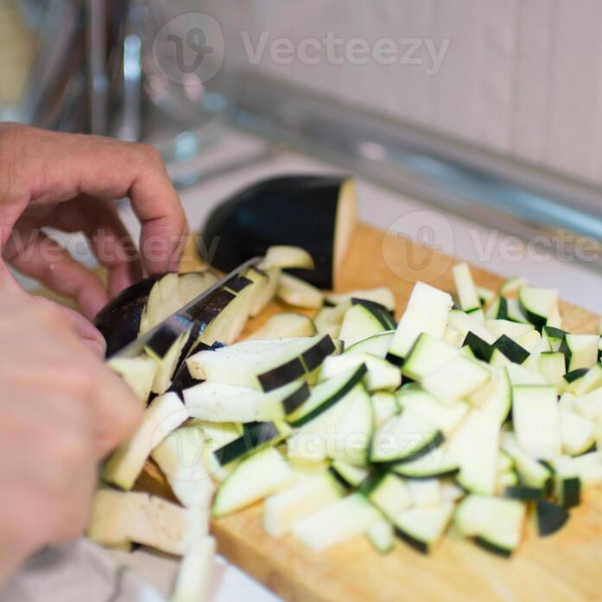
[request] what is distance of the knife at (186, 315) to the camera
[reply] 606 mm.
